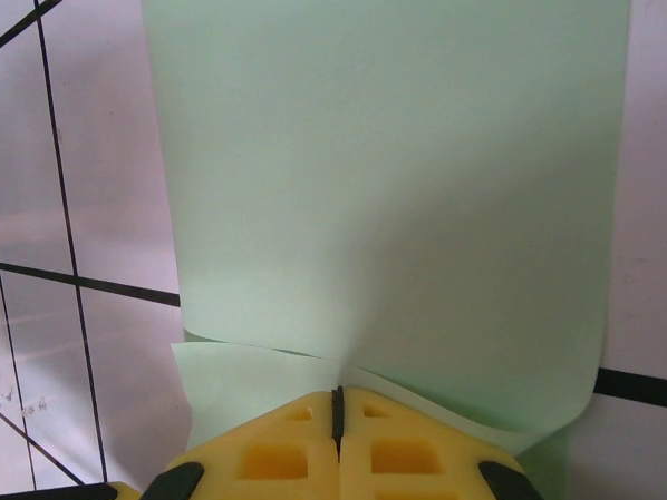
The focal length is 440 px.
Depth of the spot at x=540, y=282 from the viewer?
6.7 cm

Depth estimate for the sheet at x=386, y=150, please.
8.0 cm

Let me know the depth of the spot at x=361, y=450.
6.7 cm

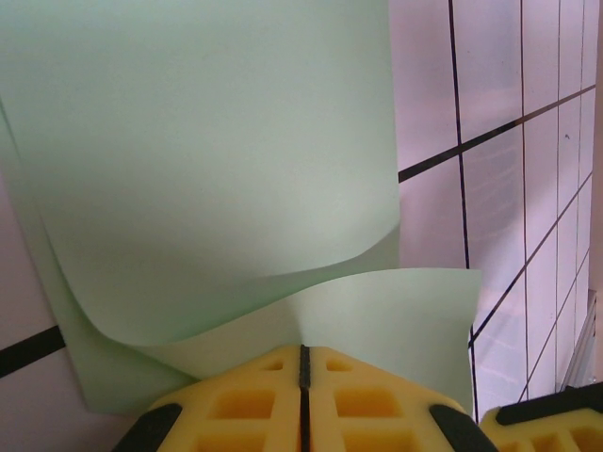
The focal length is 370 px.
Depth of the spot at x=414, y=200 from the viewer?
13.9 cm

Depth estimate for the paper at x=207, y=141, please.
7.6 cm

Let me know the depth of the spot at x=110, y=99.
6.3 cm

